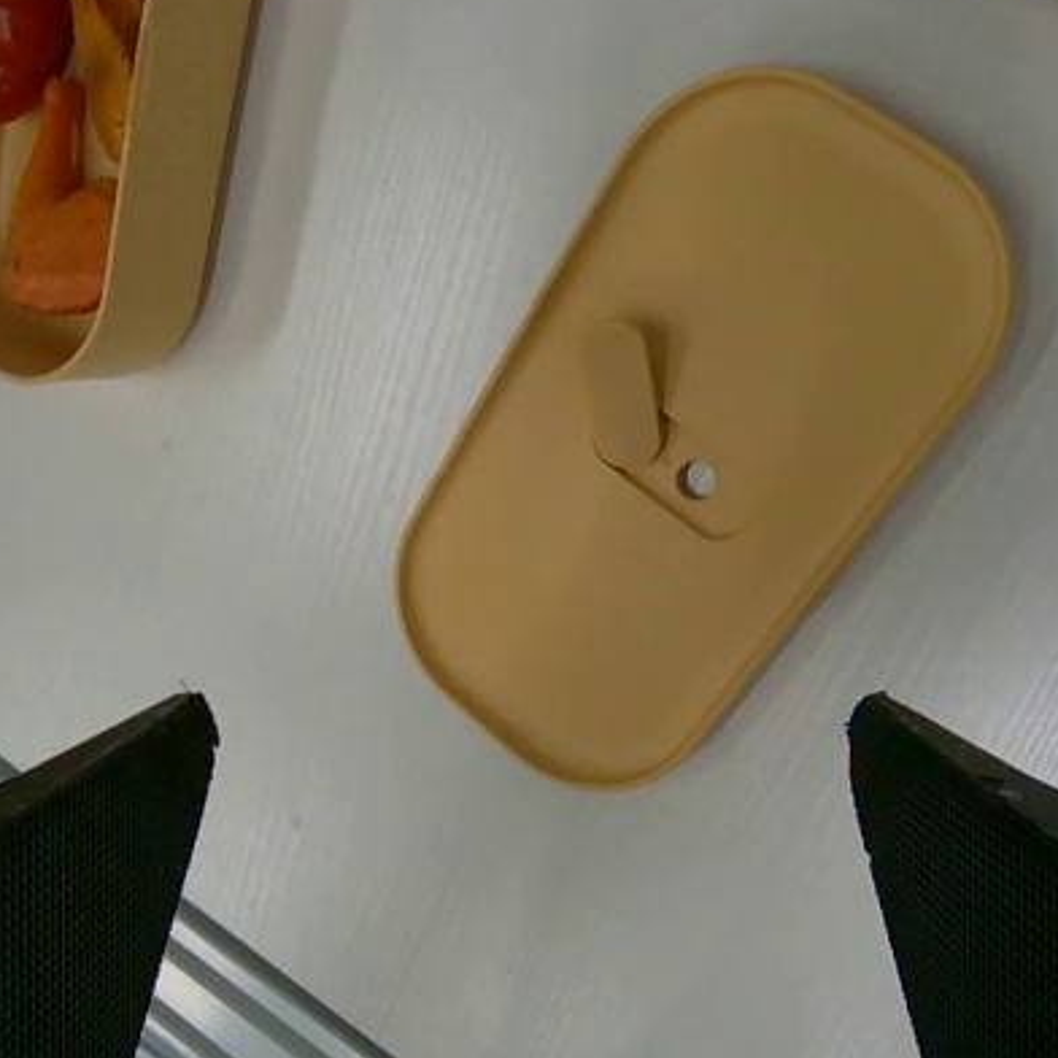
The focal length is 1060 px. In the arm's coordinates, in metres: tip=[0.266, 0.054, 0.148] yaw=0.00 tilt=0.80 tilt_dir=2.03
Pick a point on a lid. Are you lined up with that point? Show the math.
Lid: at (713, 430)
Where the gripper would land, going straight down: (744, 574)
Gap right in the picture ≈ -0.010 m
Gap up in the picture ≈ 0.036 m
Picture right, in the arm's axes = (cos(yaw), sin(yaw)) = (cos(0.00), sin(0.00)) = (1.000, 0.000)
Picture up, in the arm's axes = (-sin(yaw), cos(yaw)) = (0.000, 1.000)
Move = gap right × picture right + gap up × picture up = -0.010 × (1.000, 0.000) + 0.036 × (0.000, 1.000) = (-0.010, 0.036) m
New position = tip + move = (0.266, 0.054) + (-0.010, 0.036) = (0.256, 0.090) m
Length of the move = √((-0.010)² + 0.036²) = 0.037 m
Lined up (within 0.02 m)? 0.037 ≥ 0.02, so no
